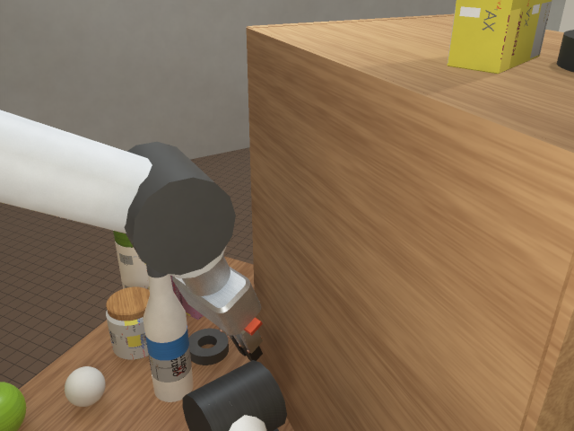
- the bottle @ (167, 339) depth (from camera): 72.8 centimetres
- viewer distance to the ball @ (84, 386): 74.7 centimetres
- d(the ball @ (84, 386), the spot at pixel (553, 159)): 69.9 centimetres
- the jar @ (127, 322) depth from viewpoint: 82.3 centimetres
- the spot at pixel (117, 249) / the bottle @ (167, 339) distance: 24.5 centimetres
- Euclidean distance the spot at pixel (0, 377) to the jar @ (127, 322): 113.1 centimetres
